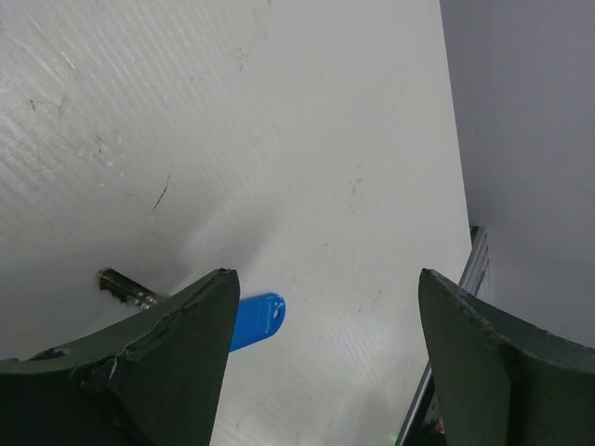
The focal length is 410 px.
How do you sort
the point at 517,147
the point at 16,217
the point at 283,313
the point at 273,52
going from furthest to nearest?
the point at 517,147 → the point at 283,313 → the point at 273,52 → the point at 16,217

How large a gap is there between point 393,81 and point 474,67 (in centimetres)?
17.1

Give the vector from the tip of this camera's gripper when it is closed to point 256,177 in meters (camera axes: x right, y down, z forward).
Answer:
(-0.029, -0.040, 0.037)

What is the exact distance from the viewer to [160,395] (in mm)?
85

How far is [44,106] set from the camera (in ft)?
0.39

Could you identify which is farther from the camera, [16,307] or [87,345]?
[16,307]

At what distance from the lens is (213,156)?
16.5 cm

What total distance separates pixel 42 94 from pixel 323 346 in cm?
19.3

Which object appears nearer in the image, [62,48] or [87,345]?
[87,345]

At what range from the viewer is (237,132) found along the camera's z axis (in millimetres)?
173

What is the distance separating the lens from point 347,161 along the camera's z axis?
243 millimetres

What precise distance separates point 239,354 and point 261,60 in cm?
13.4

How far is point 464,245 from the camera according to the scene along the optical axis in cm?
47.0

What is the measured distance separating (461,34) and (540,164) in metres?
0.17

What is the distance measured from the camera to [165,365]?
0.284 feet

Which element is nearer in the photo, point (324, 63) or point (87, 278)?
point (87, 278)

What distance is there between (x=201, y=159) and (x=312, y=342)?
13.2 cm

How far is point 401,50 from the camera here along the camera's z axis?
0.28 metres

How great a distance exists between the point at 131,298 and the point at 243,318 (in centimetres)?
5.3

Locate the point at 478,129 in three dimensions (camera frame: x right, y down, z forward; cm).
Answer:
(20.4, -10.6, 44.0)

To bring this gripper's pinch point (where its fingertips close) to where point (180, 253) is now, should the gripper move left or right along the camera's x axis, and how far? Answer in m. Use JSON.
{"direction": "left", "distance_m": 0.055}

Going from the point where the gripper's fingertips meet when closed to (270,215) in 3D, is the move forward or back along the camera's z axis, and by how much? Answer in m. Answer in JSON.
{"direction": "forward", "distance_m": 0.047}

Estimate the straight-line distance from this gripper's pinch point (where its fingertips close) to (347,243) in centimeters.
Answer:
10.9

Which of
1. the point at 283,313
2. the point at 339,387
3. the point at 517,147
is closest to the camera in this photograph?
the point at 283,313

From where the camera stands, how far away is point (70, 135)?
12.3 centimetres

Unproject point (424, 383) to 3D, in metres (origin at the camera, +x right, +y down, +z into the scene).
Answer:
(0.134, 0.168, 0.412)

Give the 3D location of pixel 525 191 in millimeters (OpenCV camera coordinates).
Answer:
(278, -38, 469)
